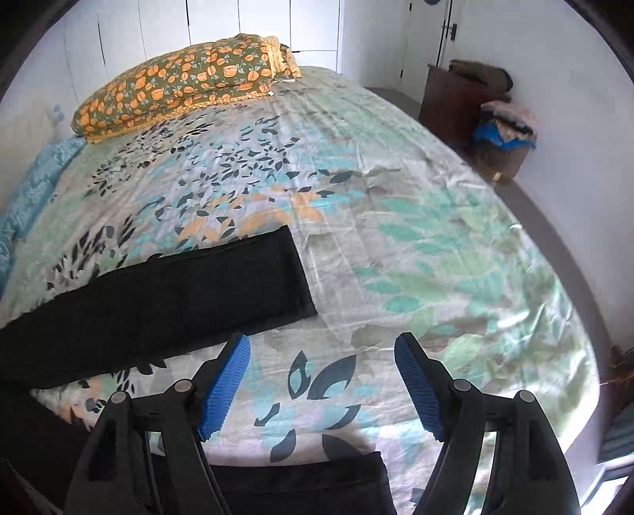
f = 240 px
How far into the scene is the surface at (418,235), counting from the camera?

12 inches

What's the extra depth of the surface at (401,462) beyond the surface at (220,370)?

3 inches

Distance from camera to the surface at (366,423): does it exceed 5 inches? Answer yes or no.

Yes

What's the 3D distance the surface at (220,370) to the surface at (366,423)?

6 inches

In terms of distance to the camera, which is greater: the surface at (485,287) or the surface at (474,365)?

The surface at (485,287)

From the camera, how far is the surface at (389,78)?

80 inches

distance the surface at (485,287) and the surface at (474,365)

4 inches

